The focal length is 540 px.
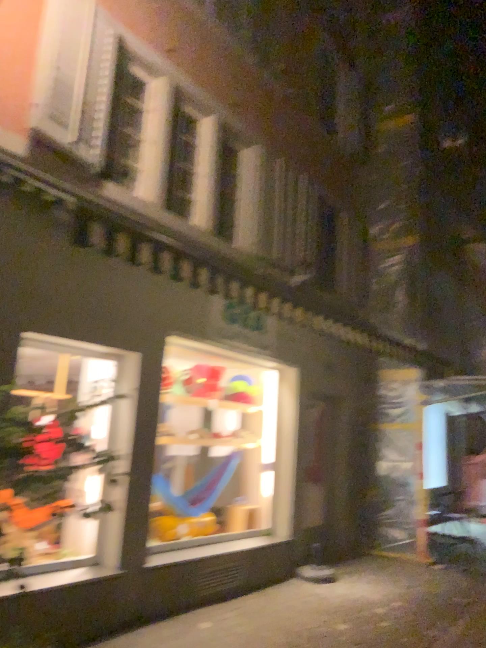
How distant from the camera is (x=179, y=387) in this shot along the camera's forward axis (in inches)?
191

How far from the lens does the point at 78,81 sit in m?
4.12

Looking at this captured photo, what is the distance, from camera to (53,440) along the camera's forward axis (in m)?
2.63

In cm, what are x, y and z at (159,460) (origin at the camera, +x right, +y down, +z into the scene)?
(-70, 122, 464)

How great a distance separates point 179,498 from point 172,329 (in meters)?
1.49

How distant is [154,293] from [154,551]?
7.02ft

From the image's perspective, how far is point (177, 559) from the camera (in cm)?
457

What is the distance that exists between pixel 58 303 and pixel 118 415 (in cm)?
106

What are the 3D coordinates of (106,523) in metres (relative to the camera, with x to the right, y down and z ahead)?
(-1.05, 1.61, 4.22)

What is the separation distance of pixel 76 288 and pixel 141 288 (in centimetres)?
57

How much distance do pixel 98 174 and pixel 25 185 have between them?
24.4 inches

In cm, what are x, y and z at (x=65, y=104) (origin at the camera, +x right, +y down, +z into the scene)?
(-134, -162, 414)

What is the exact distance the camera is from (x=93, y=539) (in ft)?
13.9

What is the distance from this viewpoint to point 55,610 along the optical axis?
3.81 meters

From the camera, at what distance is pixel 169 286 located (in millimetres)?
4727

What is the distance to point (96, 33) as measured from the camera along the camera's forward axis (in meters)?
4.10

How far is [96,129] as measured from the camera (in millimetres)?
4203
